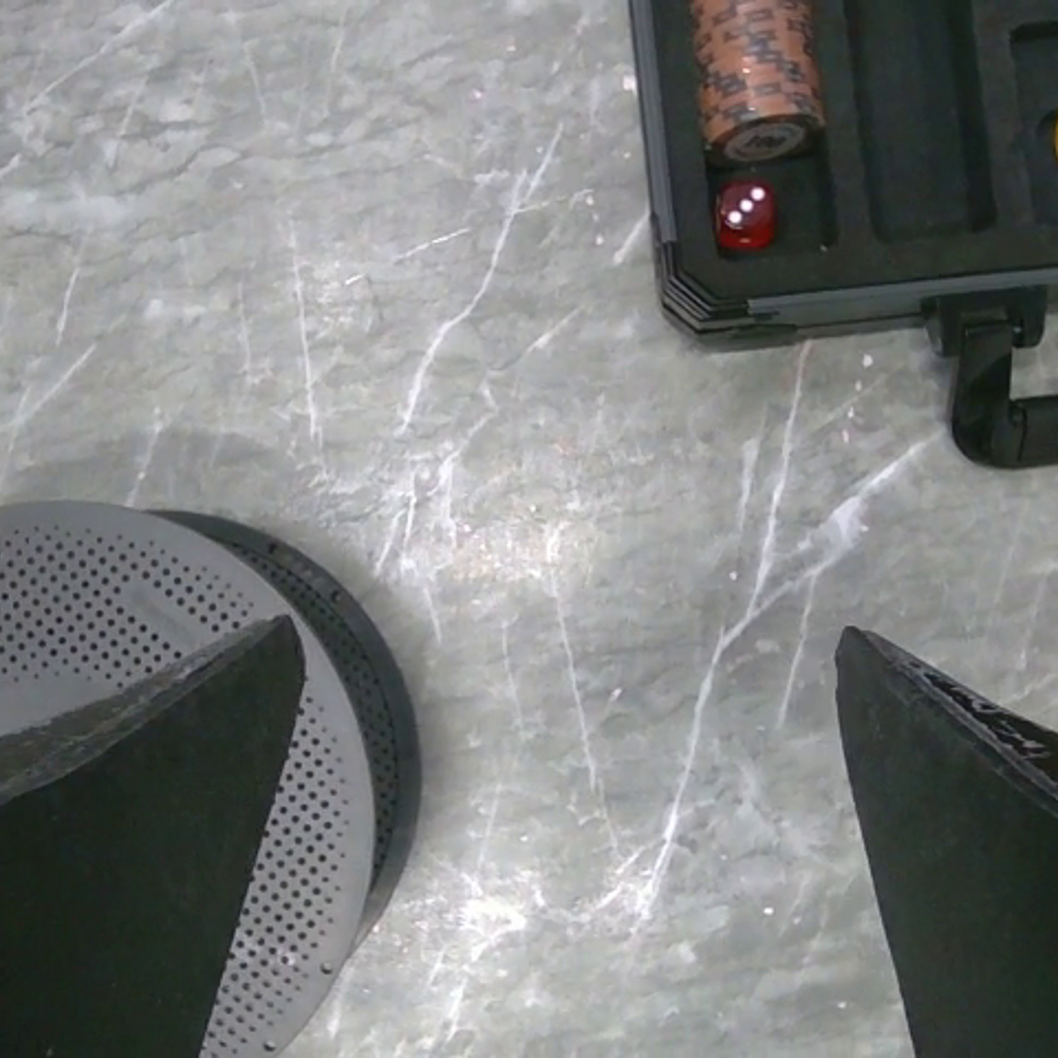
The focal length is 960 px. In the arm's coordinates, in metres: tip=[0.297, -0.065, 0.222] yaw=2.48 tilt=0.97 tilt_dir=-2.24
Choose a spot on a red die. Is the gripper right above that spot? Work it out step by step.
Red die: at (746, 203)
Going straight down, the gripper lands at: (585, 625)
Offset right in the picture ≈ 0.053 m
Offset up in the picture ≈ 0.140 m
Picture right, in the arm's axes = (cos(yaw), sin(yaw)) = (cos(2.48), sin(2.48)) = (-0.789, 0.614)
Picture up, in the arm's axes = (-sin(yaw), cos(yaw)) = (-0.614, -0.789)
Move = offset right · picture right + offset up · picture up = 0.053 · (-0.789, 0.614) + 0.140 · (-0.614, -0.789) = (-0.128, -0.078) m
Goal = tip + move = (0.297, -0.065) + (-0.128, -0.078) = (0.169, -0.143) m
Length of the move = √((-0.128)² + (-0.078)²) = 0.150 m
Lined up (within 0.02 m)? 0.150 ≥ 0.02, so no
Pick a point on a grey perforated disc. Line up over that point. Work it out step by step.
Grey perforated disc: at (45, 600)
Going straight down, the gripper lands at: (585, 625)
Offset right in the picture ≈ -0.168 m
Offset up in the picture ≈ 0.006 m
Picture right, in the arm's axes = (cos(yaw), sin(yaw)) = (cos(2.48), sin(2.48)) = (-0.789, 0.614)
Picture up, in the arm's axes = (-sin(yaw), cos(yaw)) = (-0.614, -0.789)
Move = offset right · picture right + offset up · picture up = -0.168 · (-0.789, 0.614) + 0.006 · (-0.614, -0.789) = (0.129, -0.108) m
Goal = tip + move = (0.297, -0.065) + (0.129, -0.108) = (0.426, -0.173) m
Length of the move = √(0.129² + (-0.108)²) = 0.168 m
Lined up before the move (within 0.02 m)? 0.168 ≥ 0.02, so no
